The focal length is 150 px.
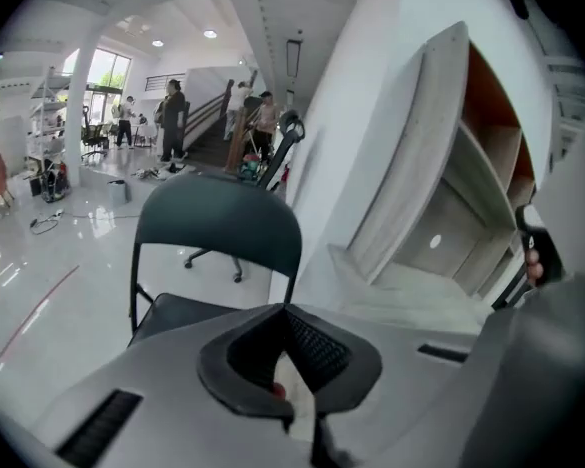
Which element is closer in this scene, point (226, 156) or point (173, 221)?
point (173, 221)

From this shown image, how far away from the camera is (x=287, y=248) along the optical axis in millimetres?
365

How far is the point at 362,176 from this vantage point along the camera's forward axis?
0.31 meters

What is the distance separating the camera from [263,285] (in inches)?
40.73

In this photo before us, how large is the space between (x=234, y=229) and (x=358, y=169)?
31.1 cm

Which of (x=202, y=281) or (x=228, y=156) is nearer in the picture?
(x=202, y=281)

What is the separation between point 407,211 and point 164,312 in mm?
667

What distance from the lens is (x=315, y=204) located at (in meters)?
0.53

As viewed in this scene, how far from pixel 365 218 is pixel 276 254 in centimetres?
23.7

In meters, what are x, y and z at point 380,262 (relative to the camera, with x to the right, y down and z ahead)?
(0.172, 0.055, 0.270)

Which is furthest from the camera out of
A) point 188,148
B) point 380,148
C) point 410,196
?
point 188,148

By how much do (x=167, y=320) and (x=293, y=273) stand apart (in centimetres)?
40.5

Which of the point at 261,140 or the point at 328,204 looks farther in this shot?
the point at 261,140

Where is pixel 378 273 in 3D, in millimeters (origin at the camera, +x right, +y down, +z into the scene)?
(167, 76, 267)

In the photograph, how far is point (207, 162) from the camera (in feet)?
8.64

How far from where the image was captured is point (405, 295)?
297mm

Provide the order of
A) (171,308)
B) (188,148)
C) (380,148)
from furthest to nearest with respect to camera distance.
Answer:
(188,148) > (171,308) > (380,148)

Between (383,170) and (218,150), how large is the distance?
3.65m

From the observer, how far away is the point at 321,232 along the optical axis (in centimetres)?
39.0

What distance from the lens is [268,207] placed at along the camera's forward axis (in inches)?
13.72

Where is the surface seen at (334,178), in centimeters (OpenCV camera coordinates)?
(11.6, -15.3, 39.5)

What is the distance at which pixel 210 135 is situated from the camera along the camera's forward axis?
308.7 centimetres

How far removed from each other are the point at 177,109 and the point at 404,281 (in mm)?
3999
